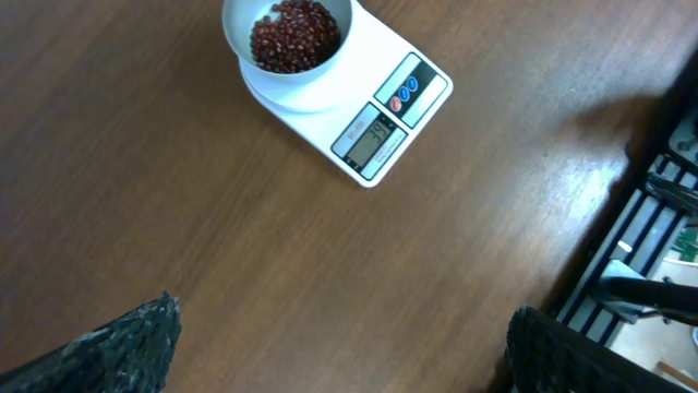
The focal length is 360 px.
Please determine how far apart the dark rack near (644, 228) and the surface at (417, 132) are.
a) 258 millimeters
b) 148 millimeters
a

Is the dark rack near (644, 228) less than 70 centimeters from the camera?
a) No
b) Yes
b

